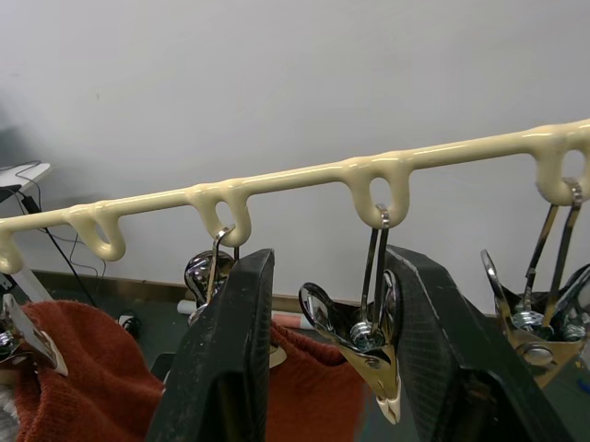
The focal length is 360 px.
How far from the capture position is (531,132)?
8.7 centimetres

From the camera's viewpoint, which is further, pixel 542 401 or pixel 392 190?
pixel 392 190

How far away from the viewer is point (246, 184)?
0.319ft

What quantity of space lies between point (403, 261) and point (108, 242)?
91 millimetres

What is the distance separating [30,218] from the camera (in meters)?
0.12

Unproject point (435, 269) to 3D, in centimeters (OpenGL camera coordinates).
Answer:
(3.2, -1.2, -8.2)

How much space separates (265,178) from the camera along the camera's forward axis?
0.10 metres

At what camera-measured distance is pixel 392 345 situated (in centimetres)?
10.3

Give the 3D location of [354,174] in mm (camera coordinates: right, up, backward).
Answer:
(14, 11, -88)

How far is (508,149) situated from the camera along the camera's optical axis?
0.09 m

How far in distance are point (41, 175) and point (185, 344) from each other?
1096 mm

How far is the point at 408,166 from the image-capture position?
0.09 metres

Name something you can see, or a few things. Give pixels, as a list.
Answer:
- metal clip (358, 337)

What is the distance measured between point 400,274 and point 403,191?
20 millimetres

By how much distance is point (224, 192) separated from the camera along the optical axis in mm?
99
